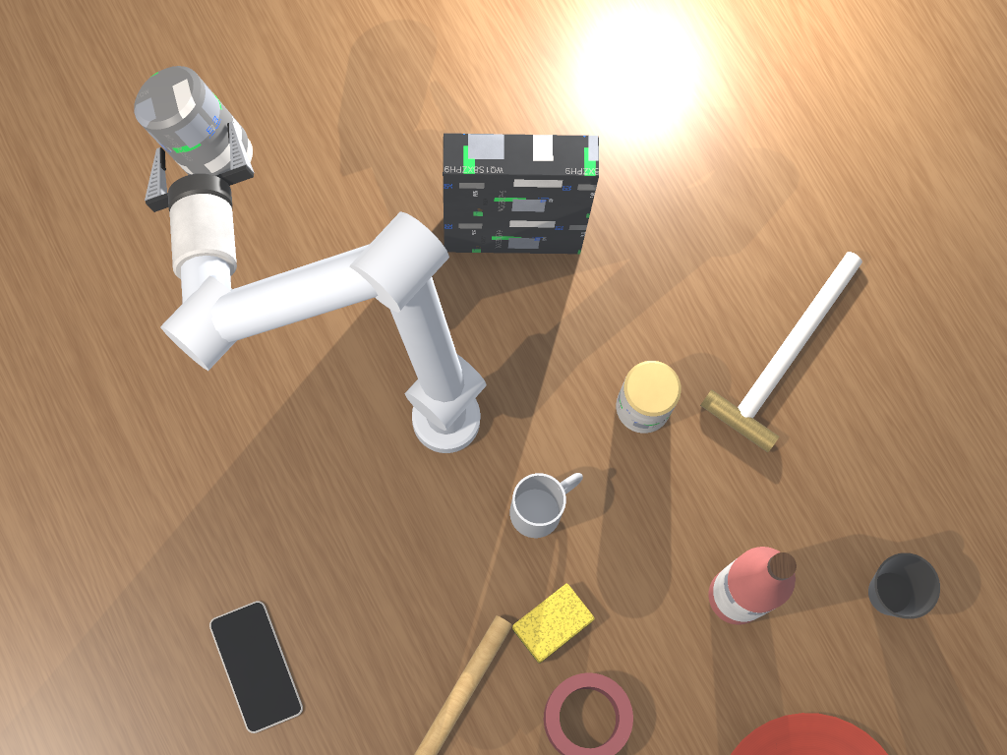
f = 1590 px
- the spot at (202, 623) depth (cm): 206
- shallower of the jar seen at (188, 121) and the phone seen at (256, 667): jar
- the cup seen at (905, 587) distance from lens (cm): 209
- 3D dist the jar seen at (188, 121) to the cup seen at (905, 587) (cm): 110
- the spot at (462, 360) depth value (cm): 194
